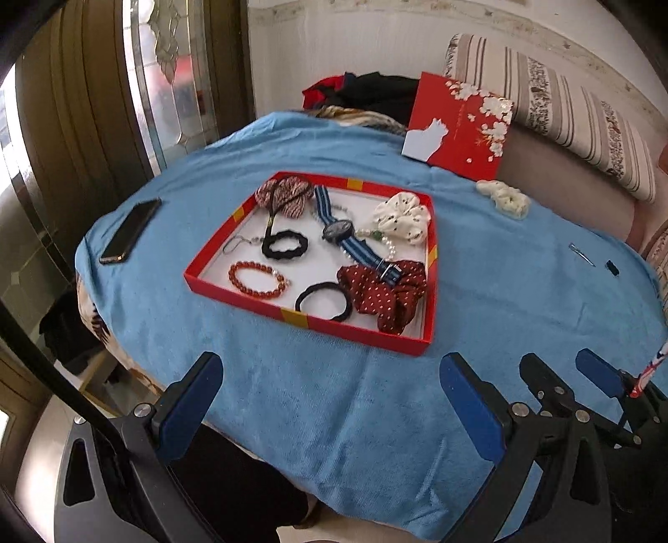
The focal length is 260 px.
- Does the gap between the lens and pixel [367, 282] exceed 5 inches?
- yep
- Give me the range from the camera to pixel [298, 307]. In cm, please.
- Around 25.0 centimeters.
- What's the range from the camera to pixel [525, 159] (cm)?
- Its depth is about 47.4 centimeters.
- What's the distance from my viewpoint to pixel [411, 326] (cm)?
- 24.4 centimeters or so.
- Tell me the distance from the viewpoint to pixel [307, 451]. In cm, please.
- It's about 17.3 centimeters away.
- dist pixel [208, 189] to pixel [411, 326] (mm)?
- Close to 425 millimeters.
